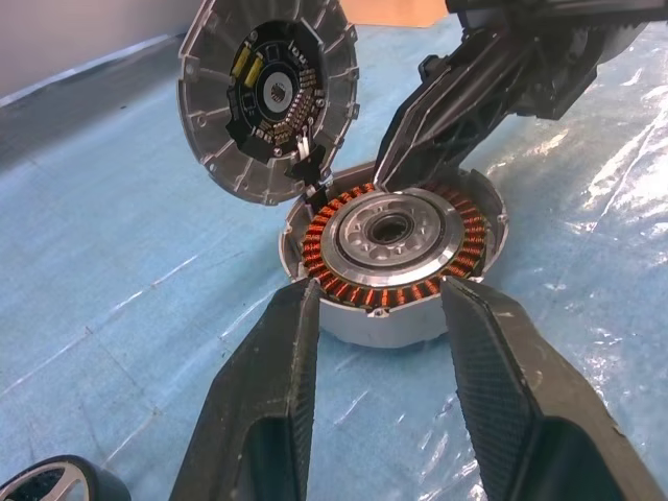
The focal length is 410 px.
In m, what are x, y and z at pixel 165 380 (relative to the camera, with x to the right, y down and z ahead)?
(-0.074, 0.054, 0.177)

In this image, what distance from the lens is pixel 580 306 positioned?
16.0 centimetres

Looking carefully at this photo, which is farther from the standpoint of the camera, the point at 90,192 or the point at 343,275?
the point at 90,192

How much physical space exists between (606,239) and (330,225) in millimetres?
122

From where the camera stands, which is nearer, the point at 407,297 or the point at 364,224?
the point at 407,297

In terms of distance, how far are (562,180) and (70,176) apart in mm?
365

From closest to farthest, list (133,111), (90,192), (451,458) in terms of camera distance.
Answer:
(451,458) < (90,192) < (133,111)

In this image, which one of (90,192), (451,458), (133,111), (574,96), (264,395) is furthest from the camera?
(133,111)

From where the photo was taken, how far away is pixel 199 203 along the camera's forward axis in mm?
268

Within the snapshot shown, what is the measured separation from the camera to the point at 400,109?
6.22 inches

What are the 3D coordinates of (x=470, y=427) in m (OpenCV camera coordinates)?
(0.028, 0.036, 0.086)

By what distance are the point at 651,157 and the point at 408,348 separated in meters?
0.167

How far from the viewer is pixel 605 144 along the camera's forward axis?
22.5cm

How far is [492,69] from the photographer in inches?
5.64

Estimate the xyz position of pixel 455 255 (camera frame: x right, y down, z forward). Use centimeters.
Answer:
(4.5, 0.0, 15.7)

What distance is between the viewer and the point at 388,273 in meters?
0.158

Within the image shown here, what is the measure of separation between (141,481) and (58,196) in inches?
10.26

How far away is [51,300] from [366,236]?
0.189 meters

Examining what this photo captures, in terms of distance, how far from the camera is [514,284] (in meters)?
0.174

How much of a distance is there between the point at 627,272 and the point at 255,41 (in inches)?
6.85

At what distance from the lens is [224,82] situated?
0.486ft

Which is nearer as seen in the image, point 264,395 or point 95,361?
point 264,395

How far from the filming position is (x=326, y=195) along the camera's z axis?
199 mm
